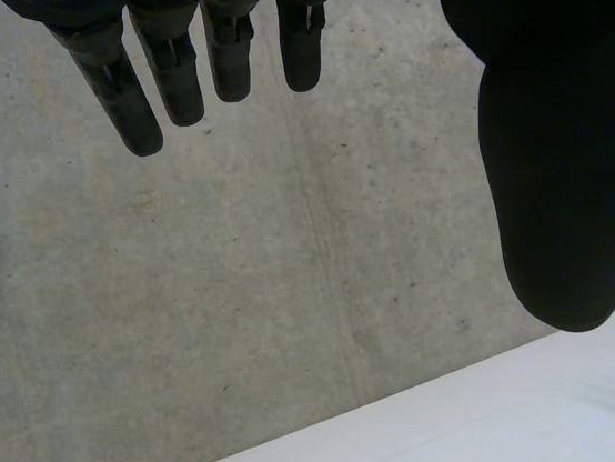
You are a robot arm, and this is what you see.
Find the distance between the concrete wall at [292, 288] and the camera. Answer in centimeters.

69.5 centimeters

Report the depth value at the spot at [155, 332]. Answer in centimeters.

64.1 centimeters

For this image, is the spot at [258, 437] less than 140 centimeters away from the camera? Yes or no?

yes

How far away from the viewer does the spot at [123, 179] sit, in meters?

0.645 meters

